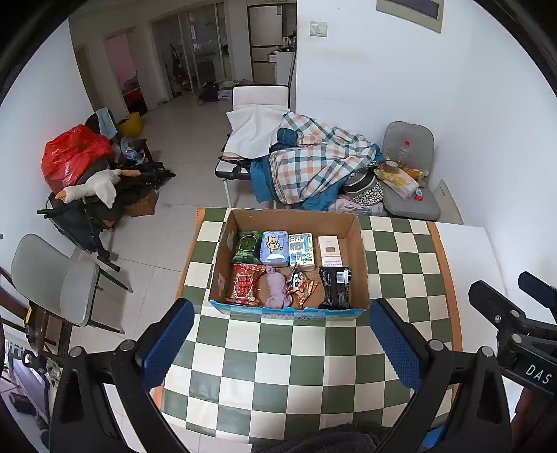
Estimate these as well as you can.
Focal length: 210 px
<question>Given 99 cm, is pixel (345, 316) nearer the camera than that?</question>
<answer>Yes.</answer>
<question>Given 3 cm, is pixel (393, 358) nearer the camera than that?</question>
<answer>No.</answer>
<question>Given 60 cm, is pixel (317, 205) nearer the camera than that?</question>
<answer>No.</answer>
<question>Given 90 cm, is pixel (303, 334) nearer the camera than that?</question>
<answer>Yes.</answer>
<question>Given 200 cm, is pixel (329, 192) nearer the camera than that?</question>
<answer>Yes.</answer>
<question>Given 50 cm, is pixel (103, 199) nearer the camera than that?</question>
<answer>No.</answer>
